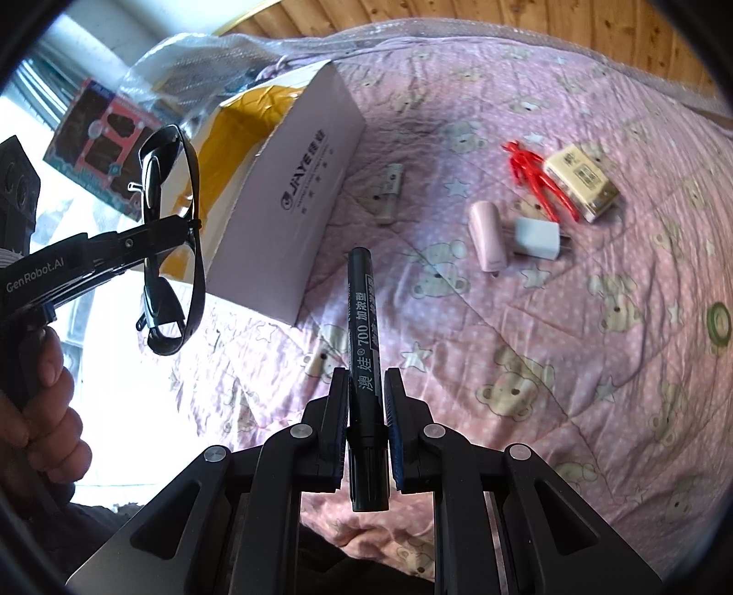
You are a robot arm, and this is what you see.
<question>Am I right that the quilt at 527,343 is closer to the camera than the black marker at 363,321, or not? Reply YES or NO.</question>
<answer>NO</answer>
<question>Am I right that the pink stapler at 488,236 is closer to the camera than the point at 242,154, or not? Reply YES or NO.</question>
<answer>YES</answer>
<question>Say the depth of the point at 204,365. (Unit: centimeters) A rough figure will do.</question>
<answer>33 cm</answer>
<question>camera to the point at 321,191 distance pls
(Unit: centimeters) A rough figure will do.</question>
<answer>29 cm</answer>
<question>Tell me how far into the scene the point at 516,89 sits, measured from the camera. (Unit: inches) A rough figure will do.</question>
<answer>11 in</answer>
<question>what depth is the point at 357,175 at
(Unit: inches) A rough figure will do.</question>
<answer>13 in</answer>
